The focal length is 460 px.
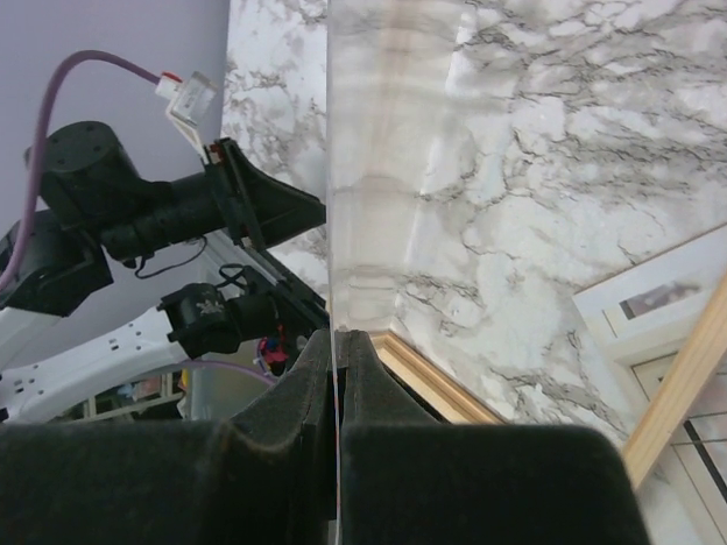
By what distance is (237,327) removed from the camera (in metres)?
0.59

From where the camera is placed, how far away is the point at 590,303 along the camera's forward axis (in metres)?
0.31

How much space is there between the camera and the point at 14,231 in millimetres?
399

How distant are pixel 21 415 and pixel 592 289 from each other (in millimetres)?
565

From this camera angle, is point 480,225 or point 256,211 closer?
point 480,225

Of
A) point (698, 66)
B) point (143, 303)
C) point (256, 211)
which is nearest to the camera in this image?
point (698, 66)

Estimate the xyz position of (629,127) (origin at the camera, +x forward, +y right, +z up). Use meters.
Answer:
(0.281, 0.164, 0.090)

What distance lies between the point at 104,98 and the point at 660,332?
738 millimetres

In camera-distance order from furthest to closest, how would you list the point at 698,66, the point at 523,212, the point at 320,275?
the point at 320,275, the point at 523,212, the point at 698,66

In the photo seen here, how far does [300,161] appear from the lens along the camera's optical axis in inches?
22.38

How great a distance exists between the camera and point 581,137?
0.30m

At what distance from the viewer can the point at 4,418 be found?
18.69 inches

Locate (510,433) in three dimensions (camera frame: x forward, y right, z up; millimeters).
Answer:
(33, 11, -12)

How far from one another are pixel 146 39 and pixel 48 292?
45.4 cm

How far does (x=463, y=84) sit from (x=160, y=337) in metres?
0.43

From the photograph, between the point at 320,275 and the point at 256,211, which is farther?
the point at 320,275

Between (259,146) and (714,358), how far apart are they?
0.57m

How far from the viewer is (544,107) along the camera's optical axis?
0.32 m

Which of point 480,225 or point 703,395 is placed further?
point 480,225

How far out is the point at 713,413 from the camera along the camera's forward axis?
260 millimetres

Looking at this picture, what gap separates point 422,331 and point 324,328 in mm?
172

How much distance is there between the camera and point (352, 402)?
0.276ft

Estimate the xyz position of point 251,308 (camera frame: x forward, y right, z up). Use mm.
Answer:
(615, -151, -48)
